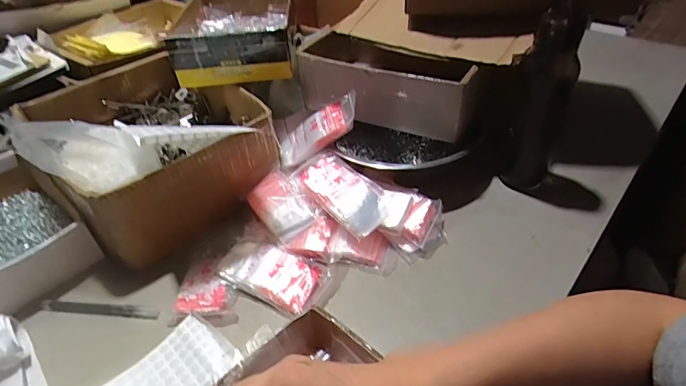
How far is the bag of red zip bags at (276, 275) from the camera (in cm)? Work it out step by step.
Edges: (222, 258), (325, 301)
Real size across the line of sight ≈ 13.0 cm
Size in the image = √((325 − 222)² + (301 − 258)²) = 112 px
Focal length ≈ 410 px
Depth = focal length × real size / size in the image = 410 × 13.0 / 112 = 47.6 cm
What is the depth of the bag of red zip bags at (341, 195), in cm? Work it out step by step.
Edges: (306, 162), (380, 223)
Real size across the line of sight ≈ 12.4 cm
Size in the image = √((380 − 306)² + (223 − 162)²) = 96 px
Depth = focal length × real size / size in the image = 410 × 12.4 / 96 = 53.0 cm
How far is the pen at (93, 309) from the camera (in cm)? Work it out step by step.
Edges: (41, 304), (159, 313)
Real size across the line of sight ≈ 13.4 cm
Size in the image = √((159 − 41)² + (313 − 304)²) = 118 px
Depth = focal length × real size / size in the image = 410 × 13.4 / 118 = 46.6 cm
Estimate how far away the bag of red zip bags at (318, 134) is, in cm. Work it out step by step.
Edges: (280, 155), (355, 105)
Real size across the line of sight ≈ 12.7 cm
Size in the image = √((355 − 280)² + (155 − 105)²) = 90 px
Depth = focal length × real size / size in the image = 410 × 12.7 / 90 = 57.9 cm
